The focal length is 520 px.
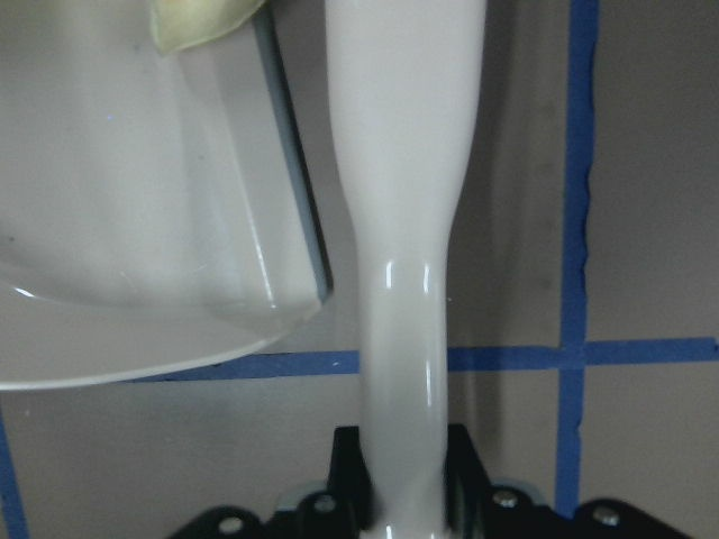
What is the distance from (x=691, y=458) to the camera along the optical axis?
20.8cm

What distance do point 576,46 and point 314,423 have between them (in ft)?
0.557

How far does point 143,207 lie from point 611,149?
169 millimetres

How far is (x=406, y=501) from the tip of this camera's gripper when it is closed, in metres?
0.020

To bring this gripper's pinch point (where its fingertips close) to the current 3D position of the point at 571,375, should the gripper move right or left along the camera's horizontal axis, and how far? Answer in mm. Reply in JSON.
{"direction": "right", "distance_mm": 69}

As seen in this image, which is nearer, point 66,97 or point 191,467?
point 66,97

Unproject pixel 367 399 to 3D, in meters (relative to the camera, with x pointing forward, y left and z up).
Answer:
(0.142, 0.000, -0.037)

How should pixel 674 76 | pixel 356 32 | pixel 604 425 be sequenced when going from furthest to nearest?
pixel 604 425 → pixel 674 76 → pixel 356 32

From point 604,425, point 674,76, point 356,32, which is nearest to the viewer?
point 356,32

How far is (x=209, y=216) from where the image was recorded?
19.0cm

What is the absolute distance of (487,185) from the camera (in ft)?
0.613

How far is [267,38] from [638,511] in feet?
0.564

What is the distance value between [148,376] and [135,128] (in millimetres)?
96

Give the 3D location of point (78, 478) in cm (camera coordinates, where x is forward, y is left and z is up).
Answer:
(21.8, 12.1, -9.0)

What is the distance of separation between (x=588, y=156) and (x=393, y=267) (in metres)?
0.093

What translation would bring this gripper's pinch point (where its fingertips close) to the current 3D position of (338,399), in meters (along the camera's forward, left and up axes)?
(0.047, 0.022, 0.007)

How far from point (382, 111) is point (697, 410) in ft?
0.570

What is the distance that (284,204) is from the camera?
0.616 ft

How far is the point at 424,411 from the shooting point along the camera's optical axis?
140 millimetres

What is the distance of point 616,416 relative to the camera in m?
0.205

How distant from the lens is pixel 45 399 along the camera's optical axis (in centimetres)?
20.9

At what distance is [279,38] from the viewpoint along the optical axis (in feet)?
0.584

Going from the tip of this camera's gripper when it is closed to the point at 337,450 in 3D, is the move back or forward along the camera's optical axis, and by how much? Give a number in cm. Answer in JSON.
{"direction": "back", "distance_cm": 1.9}

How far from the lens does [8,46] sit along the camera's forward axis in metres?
0.173

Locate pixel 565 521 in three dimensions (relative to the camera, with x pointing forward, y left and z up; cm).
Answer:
(11.2, -4.3, -5.6)

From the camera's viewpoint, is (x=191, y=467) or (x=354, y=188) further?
(x=191, y=467)
